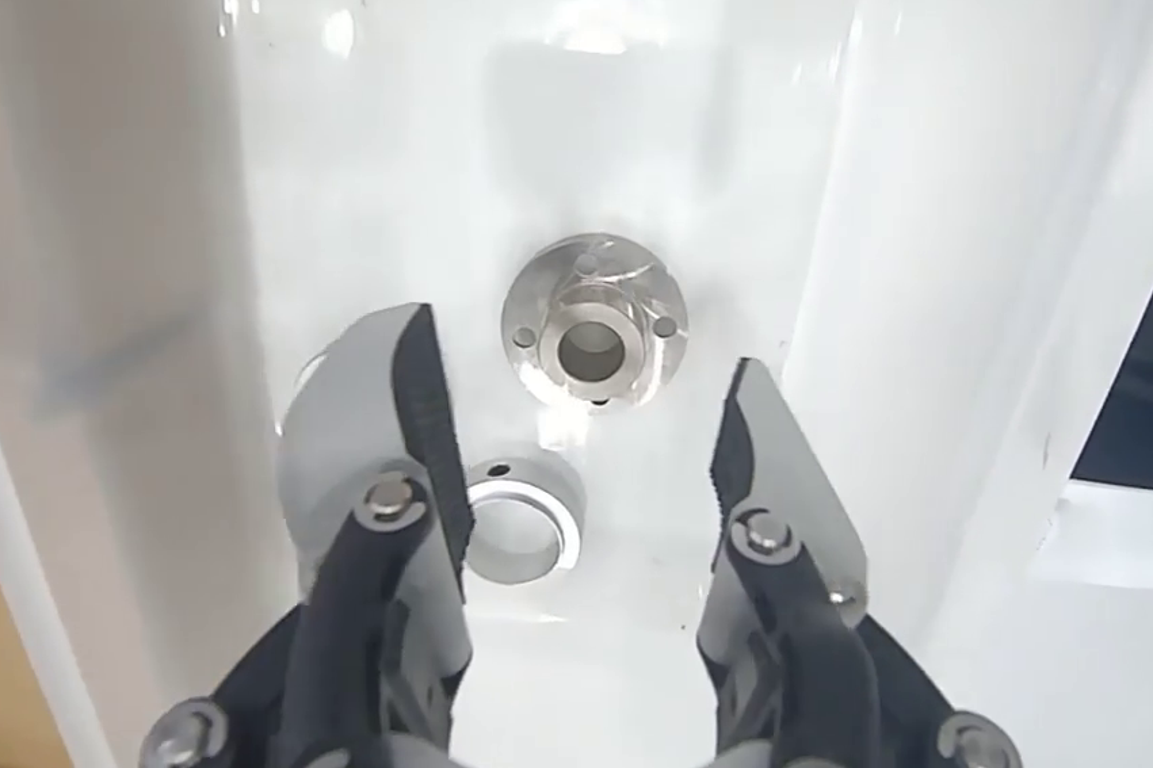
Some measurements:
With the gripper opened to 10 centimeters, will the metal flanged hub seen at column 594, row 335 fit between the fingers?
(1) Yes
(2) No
(1)
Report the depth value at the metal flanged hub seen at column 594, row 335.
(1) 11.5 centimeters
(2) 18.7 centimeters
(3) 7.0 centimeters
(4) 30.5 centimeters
(2)
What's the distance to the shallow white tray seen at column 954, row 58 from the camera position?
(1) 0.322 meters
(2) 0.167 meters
(2)
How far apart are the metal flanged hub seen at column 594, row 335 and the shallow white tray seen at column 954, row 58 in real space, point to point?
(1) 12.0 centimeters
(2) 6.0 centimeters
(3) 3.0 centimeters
(1)
